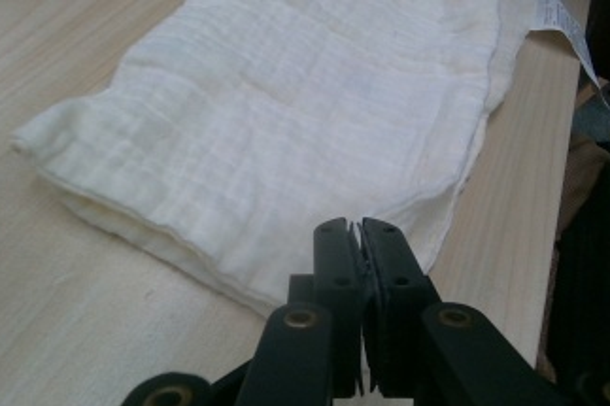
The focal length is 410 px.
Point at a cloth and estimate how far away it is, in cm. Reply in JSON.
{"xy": [289, 114], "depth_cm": 17.0}
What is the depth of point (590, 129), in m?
1.311
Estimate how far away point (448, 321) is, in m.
0.070
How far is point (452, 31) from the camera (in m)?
0.218
